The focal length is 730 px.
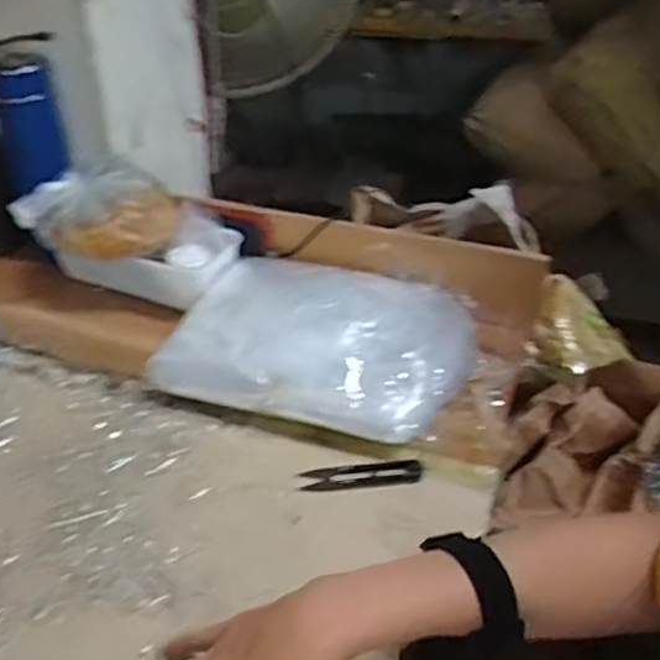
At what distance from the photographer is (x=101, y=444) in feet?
2.03

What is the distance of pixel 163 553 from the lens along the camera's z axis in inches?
20.88

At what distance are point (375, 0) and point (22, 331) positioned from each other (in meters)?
1.32

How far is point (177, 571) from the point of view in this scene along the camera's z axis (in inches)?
20.42

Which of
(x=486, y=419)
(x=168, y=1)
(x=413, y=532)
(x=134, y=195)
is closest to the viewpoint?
(x=413, y=532)

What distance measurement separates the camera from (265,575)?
51.7 cm

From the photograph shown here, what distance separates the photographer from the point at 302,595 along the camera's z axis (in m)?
0.40

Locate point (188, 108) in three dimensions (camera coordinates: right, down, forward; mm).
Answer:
(-176, -276, 908)

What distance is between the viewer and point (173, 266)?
730 millimetres

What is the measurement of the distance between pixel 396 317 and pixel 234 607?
0.944 feet

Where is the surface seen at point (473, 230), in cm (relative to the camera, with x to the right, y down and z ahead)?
(24.4, -16.8, 123.3)

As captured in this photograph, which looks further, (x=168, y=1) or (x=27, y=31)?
(x=168, y=1)

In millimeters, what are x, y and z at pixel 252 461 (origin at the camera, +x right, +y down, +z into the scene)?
(-65, 110, 605)

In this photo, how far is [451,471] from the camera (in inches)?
23.12

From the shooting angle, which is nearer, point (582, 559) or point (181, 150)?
point (582, 559)

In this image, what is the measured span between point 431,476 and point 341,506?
7.7cm

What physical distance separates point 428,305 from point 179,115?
16.97 inches

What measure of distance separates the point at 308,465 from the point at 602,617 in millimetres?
269

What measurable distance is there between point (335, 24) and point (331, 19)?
1.2 centimetres

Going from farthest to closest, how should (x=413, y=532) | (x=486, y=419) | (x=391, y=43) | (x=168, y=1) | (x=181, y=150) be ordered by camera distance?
(x=391, y=43), (x=181, y=150), (x=168, y=1), (x=486, y=419), (x=413, y=532)

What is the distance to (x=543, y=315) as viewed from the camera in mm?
783

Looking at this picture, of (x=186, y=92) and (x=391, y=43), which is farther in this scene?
(x=391, y=43)

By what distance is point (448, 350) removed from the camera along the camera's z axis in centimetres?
64.6
